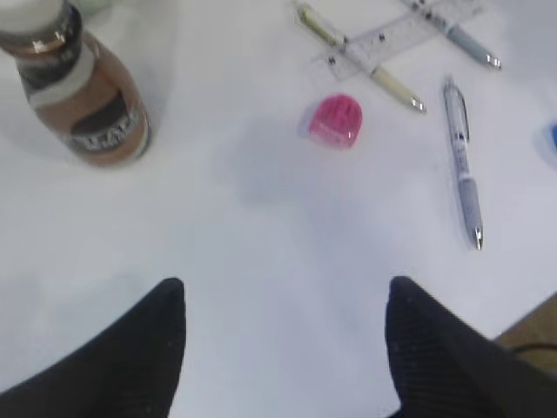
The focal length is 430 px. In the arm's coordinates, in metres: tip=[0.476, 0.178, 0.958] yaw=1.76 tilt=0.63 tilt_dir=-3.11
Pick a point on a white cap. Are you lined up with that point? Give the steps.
White cap: at (22, 16)
Where the gripper would land, going straight down: (252, 306)
Error right in the image ≈ -0.103 m
Error up in the image ≈ 0.111 m
Image right, in the arm's axes = (cos(yaw), sin(yaw)) = (cos(1.76), sin(1.76)) = (-0.188, 0.982)
Image up, in the arm's axes = (-sin(yaw), cos(yaw)) = (-0.982, -0.188)
Move = error right × image right + error up × image up = -0.103 × (-0.188, 0.982) + 0.111 × (-0.982, -0.188) = (-0.090, -0.122) m
Goal = tip + move = (0.476, 0.178) + (-0.090, -0.122) = (0.386, 0.056) m
Distance to move = √((-0.090)² + (-0.122)²) = 0.152 m
Lined up (within 0.02 m)? 0.152 ≥ 0.02, so no
